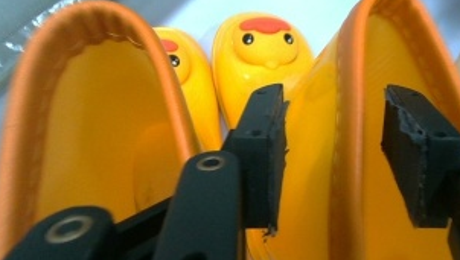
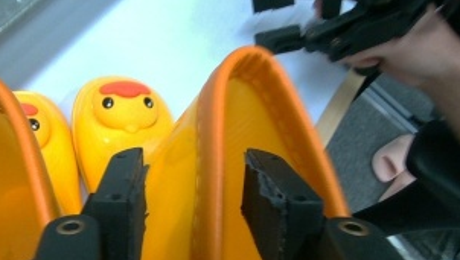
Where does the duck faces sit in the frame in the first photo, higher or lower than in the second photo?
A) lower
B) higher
B)
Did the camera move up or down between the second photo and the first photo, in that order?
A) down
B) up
A)
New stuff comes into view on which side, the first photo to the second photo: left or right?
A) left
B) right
B)
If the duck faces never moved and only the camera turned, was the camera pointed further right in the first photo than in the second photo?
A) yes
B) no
B)
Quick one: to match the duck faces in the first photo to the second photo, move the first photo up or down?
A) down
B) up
A)
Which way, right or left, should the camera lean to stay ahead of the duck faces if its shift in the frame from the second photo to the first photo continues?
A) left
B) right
B)
